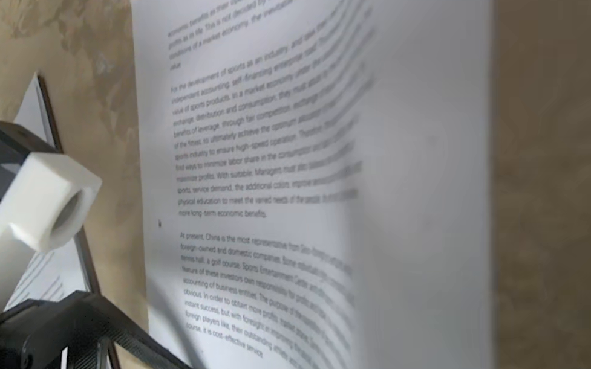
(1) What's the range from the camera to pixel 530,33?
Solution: approximately 12.7 cm
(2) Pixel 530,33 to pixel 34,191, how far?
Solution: approximately 15.5 cm
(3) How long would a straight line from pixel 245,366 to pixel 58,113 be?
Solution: approximately 22.7 cm
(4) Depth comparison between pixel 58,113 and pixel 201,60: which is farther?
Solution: pixel 58,113
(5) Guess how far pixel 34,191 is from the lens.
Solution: approximately 12.7 cm
